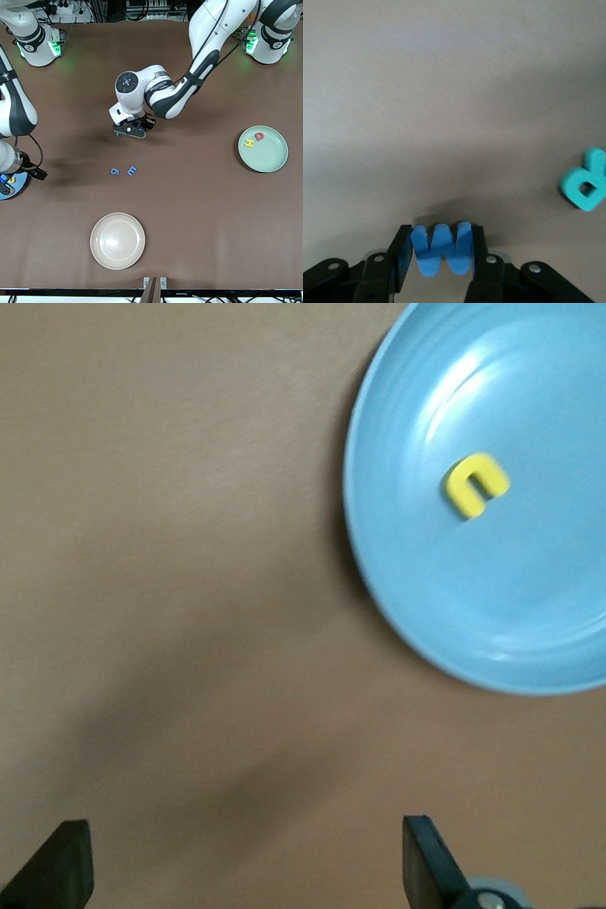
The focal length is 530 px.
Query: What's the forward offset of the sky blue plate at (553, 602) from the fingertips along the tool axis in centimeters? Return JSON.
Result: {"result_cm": 10.0}
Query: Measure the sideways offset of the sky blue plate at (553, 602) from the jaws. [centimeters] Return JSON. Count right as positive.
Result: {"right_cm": 14.4}
